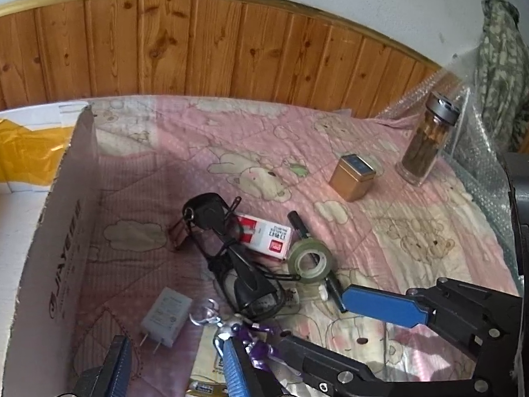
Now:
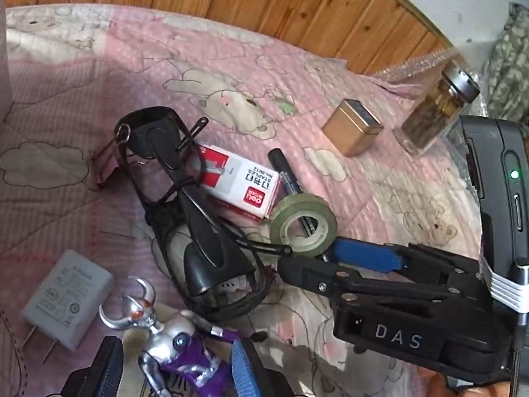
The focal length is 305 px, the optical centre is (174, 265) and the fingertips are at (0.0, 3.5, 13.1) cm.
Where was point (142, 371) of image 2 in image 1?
[215, 347]
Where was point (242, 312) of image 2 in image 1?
[271, 316]
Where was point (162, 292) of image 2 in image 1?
[223, 308]
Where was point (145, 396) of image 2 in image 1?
[217, 363]
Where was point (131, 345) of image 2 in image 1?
[207, 333]
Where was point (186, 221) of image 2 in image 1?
[233, 266]
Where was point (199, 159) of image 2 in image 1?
[238, 225]
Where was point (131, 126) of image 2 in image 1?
[193, 209]
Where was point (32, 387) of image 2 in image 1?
[146, 370]
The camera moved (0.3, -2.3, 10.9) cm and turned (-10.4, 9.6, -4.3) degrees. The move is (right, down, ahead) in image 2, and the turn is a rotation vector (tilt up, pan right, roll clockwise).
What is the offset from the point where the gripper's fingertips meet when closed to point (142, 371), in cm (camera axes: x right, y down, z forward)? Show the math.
Same point in image 1: (215, 347)
Lens distortion: small
With the camera's turn undone = (215, 347) rotated by (10.4, -9.6, 4.3) degrees = (159, 290)
Parallax in y = 290 - 371 = -81 px
Pixels from centre = 290 - 265 = 25 px
Depth = (focal length · move down - pixels from centre · move ahead) / parallax = (305 · (-2.3) - 25 · 10.9) / (-81) = (-701.5 - 272.5) / (-81) = -974 / (-81) = 12.0 cm
Right of the camera = (x - centre x) · depth / focal length = (142 - 174) · 12.0 / 305 = -1.3 cm
Down from the camera = (y - centre y) · depth / focal length = (371 - 265) · 12.0 / 305 = 4.2 cm
From the fingertips = (right, down, depth) - fingertips = (-1.3, 4.2, 12.0) - (0.0, 3.5, 13.1) = (-1.3, 0.7, -1.1) cm
Between the fingers? yes
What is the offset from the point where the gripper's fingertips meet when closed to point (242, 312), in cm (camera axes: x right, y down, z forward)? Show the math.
Same point in image 1: (271, 316)
Lens distortion: small
With the camera's turn undone = (271, 316) rotated by (10.4, -9.6, 4.3) degrees = (214, 264)
Parallax in y = 264 - 312 = -48 px
Pixels from centre = 264 - 265 = -1 px
Depth = (focal length · move down - pixels from centre · move ahead) / parallax = (305 · (-2.3) - (-1) · 10.9) / (-48) = (-701.5 - (-10.9)) / (-48) = -690.6 / (-48) = 14.4 cm
Right of the camera = (x - centre x) · depth / focal length = (242 - 174) · 14.4 / 305 = 3.2 cm
Down from the camera = (y - centre y) · depth / focal length = (312 - 265) · 14.4 / 305 = 2.2 cm
From the fingertips = (right, down, depth) - fingertips = (3.2, 2.2, 14.4) - (0.0, 3.5, 13.1) = (3.2, -1.3, 1.3) cm
Between the fingers? no
